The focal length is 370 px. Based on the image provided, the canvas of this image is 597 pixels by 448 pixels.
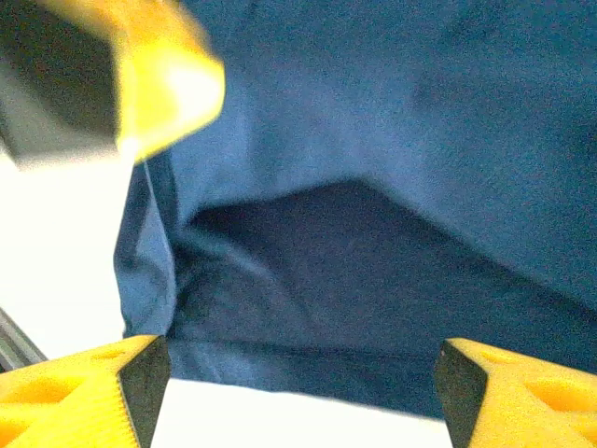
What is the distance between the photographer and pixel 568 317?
13.9cm

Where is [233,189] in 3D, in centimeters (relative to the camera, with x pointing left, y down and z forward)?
(4.3, -2.3, 24.9)

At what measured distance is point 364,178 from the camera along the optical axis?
0.20 meters

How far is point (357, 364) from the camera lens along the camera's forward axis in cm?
17.7

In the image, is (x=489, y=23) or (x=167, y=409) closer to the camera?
(x=489, y=23)

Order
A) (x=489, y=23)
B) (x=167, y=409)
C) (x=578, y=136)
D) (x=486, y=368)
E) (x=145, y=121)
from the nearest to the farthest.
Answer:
(x=486, y=368)
(x=145, y=121)
(x=578, y=136)
(x=489, y=23)
(x=167, y=409)

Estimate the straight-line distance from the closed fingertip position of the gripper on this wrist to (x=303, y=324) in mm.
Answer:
106

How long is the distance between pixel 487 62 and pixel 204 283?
206 millimetres

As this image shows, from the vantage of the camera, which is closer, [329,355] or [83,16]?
[83,16]

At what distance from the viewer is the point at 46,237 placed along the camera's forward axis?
0.38m

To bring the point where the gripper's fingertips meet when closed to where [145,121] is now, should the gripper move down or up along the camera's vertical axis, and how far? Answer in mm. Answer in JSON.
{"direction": "up", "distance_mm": 64}

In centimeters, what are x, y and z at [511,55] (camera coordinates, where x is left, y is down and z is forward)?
(-10.4, -8.1, 17.5)

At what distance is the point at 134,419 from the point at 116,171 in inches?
11.97

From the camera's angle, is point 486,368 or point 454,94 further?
point 454,94

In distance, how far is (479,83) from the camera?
180 millimetres

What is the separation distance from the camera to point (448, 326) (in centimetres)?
16.1

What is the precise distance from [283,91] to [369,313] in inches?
6.17

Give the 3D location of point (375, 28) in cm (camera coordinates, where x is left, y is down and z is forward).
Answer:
(-4.8, -11.9, 22.1)

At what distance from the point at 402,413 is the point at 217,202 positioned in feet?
0.56

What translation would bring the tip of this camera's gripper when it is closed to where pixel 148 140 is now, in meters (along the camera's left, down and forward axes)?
(0.048, -0.060, 0.022)

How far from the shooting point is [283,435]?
0.19 metres

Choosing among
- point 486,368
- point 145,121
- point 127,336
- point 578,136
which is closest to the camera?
point 486,368

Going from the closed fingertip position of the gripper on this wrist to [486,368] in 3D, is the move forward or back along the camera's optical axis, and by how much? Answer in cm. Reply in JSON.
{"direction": "back", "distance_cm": 2.1}

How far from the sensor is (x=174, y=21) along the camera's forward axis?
121 mm

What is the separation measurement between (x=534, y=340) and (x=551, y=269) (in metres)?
0.03

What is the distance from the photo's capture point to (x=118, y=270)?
296 mm

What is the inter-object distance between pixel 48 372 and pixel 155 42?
0.290 ft
